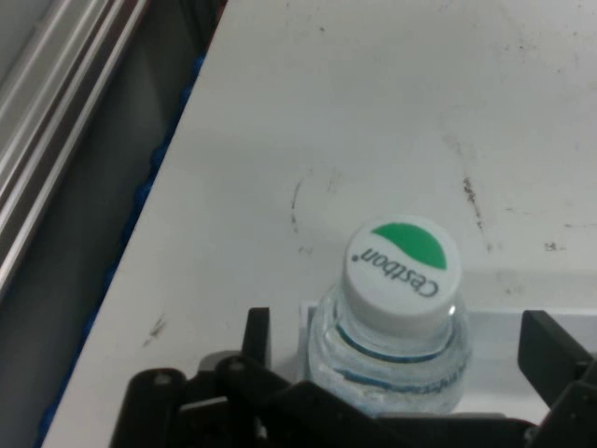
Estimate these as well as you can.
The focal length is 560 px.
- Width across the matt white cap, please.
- 3.0 centimeters
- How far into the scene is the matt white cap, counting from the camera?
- 14.8 centimeters
